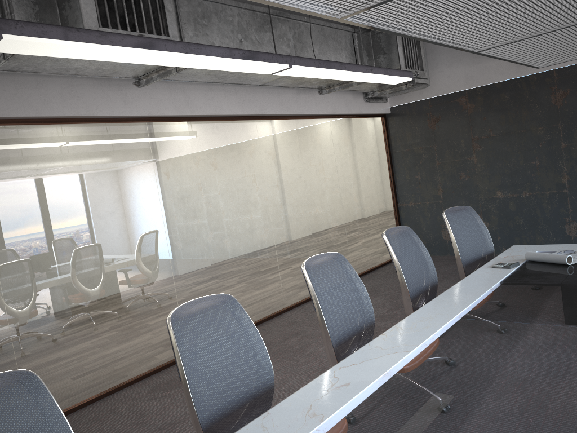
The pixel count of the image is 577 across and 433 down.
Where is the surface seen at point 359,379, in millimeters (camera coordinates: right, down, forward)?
(310, 708, 2176)

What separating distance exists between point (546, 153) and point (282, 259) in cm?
399

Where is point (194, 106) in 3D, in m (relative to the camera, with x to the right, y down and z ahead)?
(-0.98, -1.15, 5.20)

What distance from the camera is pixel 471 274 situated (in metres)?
3.68

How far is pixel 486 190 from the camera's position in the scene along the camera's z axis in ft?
24.8

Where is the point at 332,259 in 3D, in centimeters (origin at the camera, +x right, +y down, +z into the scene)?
(27, 26, 306)

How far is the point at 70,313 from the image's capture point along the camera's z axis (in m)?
4.21

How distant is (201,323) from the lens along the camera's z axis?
2236 mm

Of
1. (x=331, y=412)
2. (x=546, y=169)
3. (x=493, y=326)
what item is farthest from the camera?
(x=546, y=169)

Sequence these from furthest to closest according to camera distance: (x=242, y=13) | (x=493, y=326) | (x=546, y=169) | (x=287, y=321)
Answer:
1. (x=546, y=169)
2. (x=287, y=321)
3. (x=242, y=13)
4. (x=493, y=326)

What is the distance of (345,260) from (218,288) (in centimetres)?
263

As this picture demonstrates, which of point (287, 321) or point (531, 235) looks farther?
point (531, 235)

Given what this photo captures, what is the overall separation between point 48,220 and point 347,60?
3.59 meters

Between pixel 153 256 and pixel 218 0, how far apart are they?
2415 millimetres

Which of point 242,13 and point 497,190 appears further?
point 497,190

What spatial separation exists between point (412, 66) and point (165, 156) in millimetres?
3265

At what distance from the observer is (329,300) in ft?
9.39

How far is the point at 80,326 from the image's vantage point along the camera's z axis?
427 centimetres

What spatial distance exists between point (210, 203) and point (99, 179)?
1.29 meters

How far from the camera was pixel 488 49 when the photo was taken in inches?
135

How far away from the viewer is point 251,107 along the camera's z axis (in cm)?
584

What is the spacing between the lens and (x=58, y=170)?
422cm

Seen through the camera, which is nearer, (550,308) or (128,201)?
(550,308)
